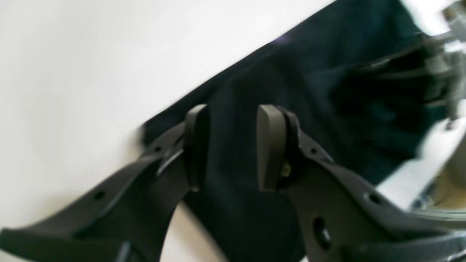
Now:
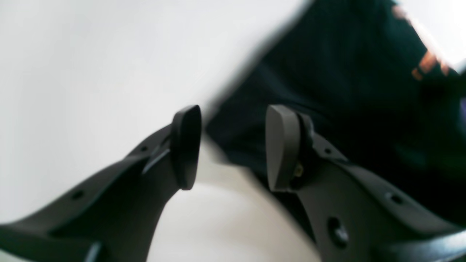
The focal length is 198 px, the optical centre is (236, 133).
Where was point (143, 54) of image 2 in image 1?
[34, 84]
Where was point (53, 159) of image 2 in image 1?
out of view
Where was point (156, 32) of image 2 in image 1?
[53, 60]
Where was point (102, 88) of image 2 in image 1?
out of view
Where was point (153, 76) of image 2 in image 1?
[46, 109]
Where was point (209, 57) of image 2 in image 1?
[117, 90]
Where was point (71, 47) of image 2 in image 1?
out of view
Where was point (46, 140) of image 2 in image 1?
out of view
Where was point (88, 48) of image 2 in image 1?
out of view
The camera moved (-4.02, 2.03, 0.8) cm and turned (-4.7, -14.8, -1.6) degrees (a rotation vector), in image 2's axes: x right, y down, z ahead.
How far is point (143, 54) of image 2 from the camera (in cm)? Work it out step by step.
Same point in image 1: (34, 84)
Lens distortion: too large to triangulate
Depth by eye ≈ 24.6 cm
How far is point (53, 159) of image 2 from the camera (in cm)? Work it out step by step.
Same point in image 1: out of view, so can't triangulate
Depth by eye ≈ 24.5 cm
